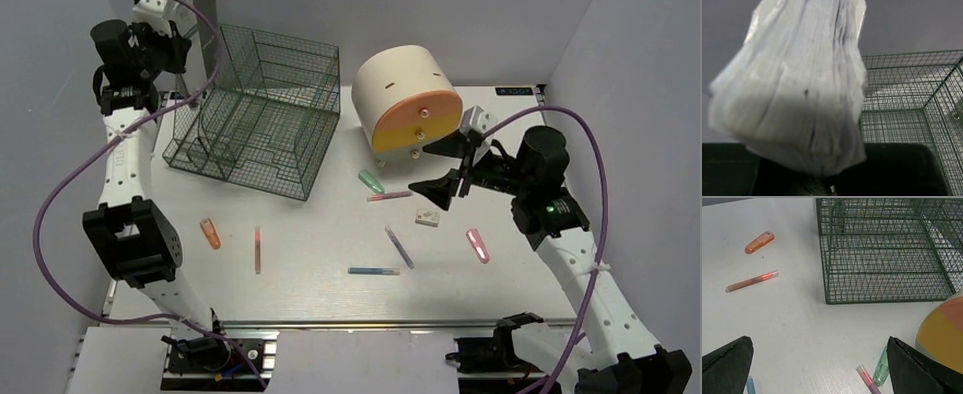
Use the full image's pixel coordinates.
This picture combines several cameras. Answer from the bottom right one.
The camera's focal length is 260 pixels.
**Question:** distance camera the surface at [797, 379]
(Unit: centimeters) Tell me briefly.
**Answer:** The surface at [797, 379] is at a depth of 44.1 centimetres.

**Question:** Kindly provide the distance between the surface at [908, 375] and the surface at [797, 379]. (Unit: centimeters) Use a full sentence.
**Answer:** The 3D distance between the surface at [908, 375] and the surface at [797, 379] comes to 36.3 centimetres.

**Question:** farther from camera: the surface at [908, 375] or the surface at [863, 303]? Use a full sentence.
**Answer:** Between the surface at [908, 375] and the surface at [863, 303], the more distant from the lens is the surface at [863, 303].

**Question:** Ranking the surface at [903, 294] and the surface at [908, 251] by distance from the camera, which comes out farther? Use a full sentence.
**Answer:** Seen from the camera, of the surface at [903, 294] and the surface at [908, 251] the further one is the surface at [908, 251].

